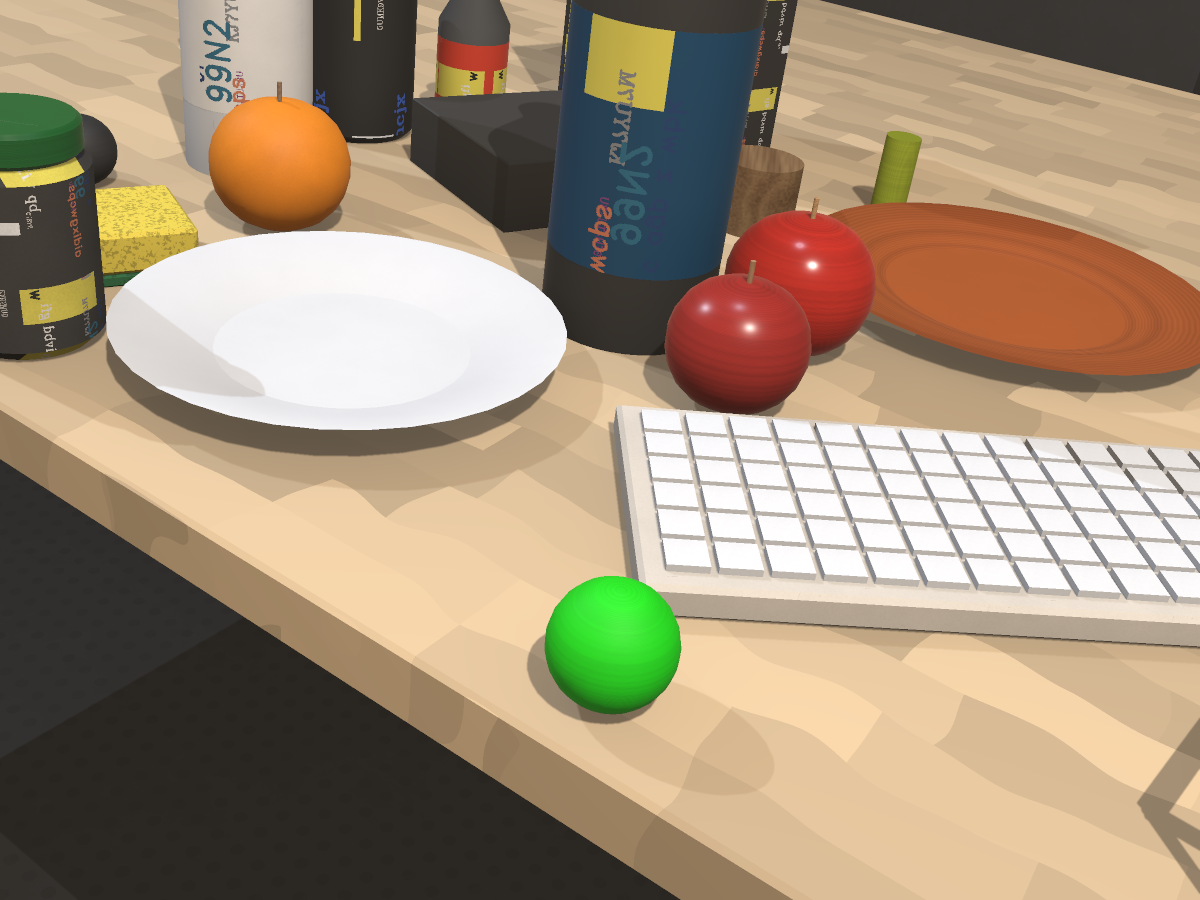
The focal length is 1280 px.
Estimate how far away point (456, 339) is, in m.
0.61
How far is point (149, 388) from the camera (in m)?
0.54
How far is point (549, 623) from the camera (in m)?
0.40
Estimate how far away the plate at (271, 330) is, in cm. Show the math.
Physical size: about 20.1 cm
Edge pixels: (107, 330), (566, 330)
Size in pixels = 566 - 107 = 459 px
Distance = focal length * physical size / size in pixels = 1280 * 20.1 / 459 = 56.1 cm
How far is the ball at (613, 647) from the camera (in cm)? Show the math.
Physical size: about 4.1 cm
Edge pixels: (613, 576), (613, 713)
Size in pixels = 713 - 576 = 137 px
Distance = focal length * physical size / size in pixels = 1280 * 4.1 / 137 = 38.3 cm
